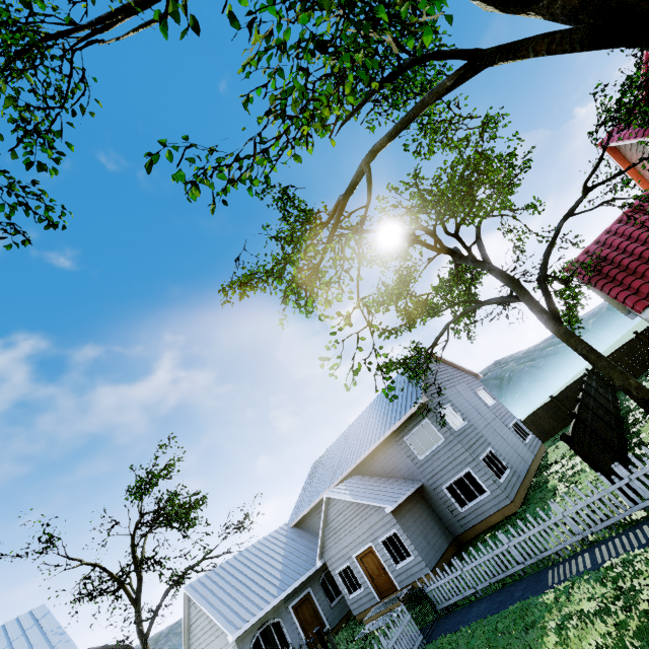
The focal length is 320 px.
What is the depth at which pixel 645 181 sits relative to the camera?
52.4 ft

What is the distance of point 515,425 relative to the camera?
2256cm

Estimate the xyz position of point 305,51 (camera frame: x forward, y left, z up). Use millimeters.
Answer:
(4086, 236, 3441)

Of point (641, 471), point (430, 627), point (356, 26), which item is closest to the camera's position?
point (356, 26)

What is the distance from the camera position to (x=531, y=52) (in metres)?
7.08

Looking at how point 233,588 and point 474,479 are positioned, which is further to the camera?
point 233,588

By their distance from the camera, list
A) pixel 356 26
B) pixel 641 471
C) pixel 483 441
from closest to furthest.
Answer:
pixel 356 26, pixel 641 471, pixel 483 441

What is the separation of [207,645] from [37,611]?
27.7 ft

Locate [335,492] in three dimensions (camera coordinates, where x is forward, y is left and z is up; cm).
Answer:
(1812, -59, -937)

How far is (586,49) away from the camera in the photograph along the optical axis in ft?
21.6

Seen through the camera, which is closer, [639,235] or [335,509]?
[639,235]

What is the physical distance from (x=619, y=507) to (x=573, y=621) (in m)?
3.84

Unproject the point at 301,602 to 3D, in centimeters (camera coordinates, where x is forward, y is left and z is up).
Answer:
(1830, 129, -1570)

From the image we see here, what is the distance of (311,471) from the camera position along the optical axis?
93.0 ft

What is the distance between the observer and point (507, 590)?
9.70 metres

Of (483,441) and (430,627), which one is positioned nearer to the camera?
(430,627)

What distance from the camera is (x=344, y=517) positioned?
17.6 metres

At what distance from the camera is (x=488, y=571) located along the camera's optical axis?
10469mm

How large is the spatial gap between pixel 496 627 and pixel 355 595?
11051mm

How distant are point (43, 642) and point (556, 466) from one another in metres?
24.3

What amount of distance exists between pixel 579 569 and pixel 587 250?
13.2m

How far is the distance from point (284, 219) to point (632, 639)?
1535cm

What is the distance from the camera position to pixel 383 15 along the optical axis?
3936 mm
